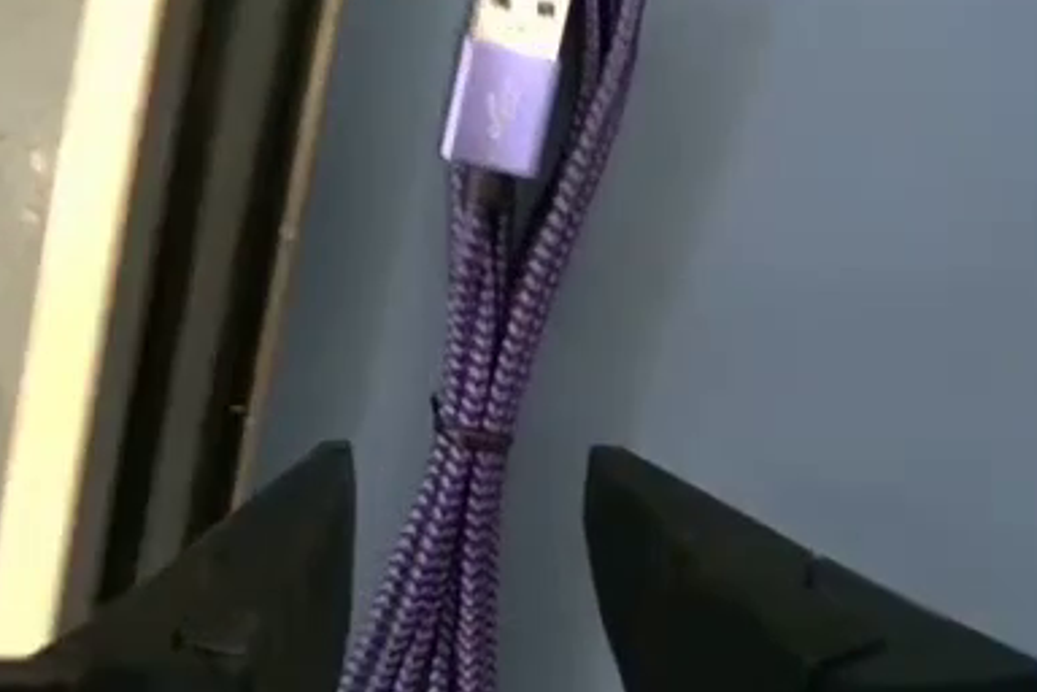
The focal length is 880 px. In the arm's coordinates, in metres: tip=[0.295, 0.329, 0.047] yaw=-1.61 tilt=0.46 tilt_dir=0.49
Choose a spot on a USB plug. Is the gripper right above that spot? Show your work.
USB plug: pixel (509, 60)
Spot straight below the gripper: (506, 455)
Gap right in the picture ≈ 0.002 m
Gap up in the picture ≈ 0.060 m
Picture right, in the arm's axes = (cos(yaw), sin(yaw)) = (cos(-1.61), sin(-1.61)) = (-0.039, -0.999)
Picture up, in the arm's axes = (-sin(yaw), cos(yaw)) = (0.999, -0.039)
Move = gap right · picture right + gap up · picture up = 0.002 · (-0.039, -0.999) + 0.060 · (0.999, -0.039) = (0.060, -0.004) m
Goal = tip + move = (0.295, 0.329) + (0.060, -0.004) = (0.355, 0.325) m
Distance to move = √(0.060² + (-0.004)²) = 0.060 m
Lined up (within 0.02 m)? 0.060 ≥ 0.02, so no
